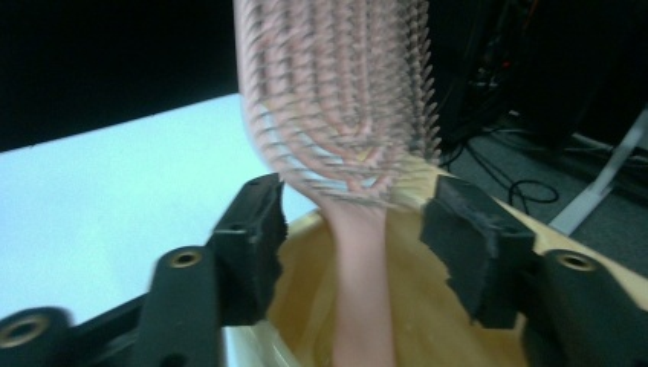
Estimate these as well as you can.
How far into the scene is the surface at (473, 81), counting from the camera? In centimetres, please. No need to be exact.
roughly 155cm
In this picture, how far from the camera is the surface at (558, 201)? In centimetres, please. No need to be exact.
roughly 137cm
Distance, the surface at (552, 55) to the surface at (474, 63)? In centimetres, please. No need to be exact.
roughly 44cm
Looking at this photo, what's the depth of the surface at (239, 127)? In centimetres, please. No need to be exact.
roughly 40cm
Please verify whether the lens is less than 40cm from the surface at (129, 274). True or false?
true
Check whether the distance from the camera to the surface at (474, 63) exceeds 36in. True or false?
true
